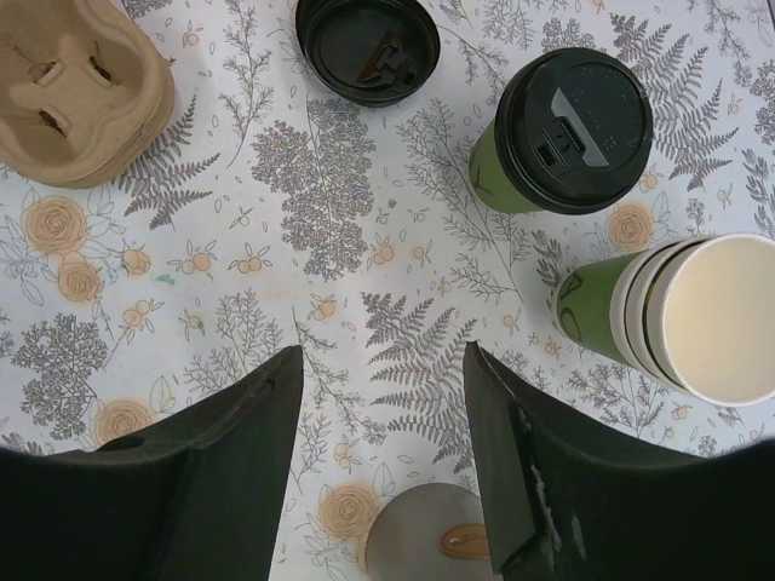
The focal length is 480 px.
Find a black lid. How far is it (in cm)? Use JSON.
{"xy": [574, 124], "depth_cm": 25.0}
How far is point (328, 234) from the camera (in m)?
0.349
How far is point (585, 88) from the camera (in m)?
0.251
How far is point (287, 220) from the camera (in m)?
0.344
